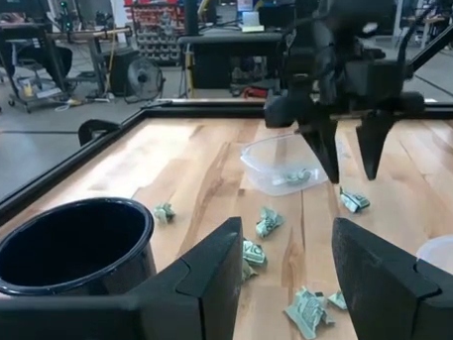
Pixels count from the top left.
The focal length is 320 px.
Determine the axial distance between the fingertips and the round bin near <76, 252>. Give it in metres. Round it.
approximately 0.14 m

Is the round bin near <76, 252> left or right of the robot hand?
left

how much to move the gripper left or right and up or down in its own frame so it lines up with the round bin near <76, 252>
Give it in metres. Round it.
left 0.17 m, down 0.10 m

